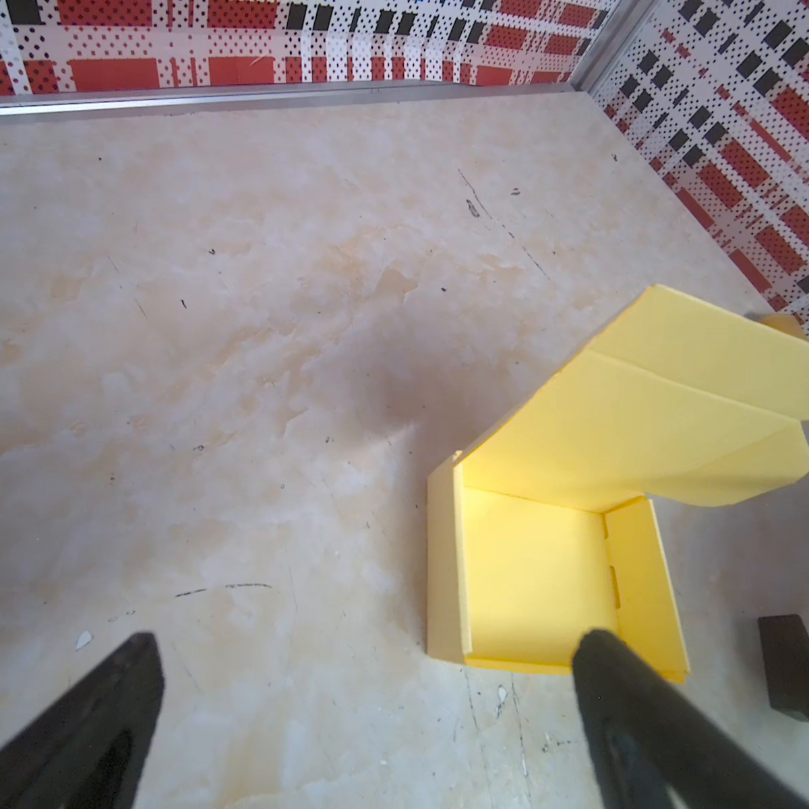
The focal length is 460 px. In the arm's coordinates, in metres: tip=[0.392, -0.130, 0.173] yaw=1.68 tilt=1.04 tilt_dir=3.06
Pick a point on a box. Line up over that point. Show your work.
Box: pixel (534, 574)
Going straight down, the gripper lands at: (266, 682)
Offset right in the image ≈ 0.170 m
Offset up in the image ≈ 0.058 m
Image right, in the arm's axes = (cos(yaw), sin(yaw)) = (cos(1.68), sin(1.68)) = (-0.109, 0.994)
Image up, in the arm's axes = (-sin(yaw), cos(yaw)) = (-0.994, -0.109)
Move = offset right × image right + offset up × image up = 0.170 × (-0.109, 0.994) + 0.058 × (-0.994, -0.109) = (-0.076, 0.163) m
Target = tip + move = (0.392, -0.130) + (-0.076, 0.163) = (0.316, 0.033) m
Distance to move = √((-0.076)² + 0.163²) = 0.180 m
Lined up before the move (within 0.02 m)? 0.180 ≥ 0.02, so no
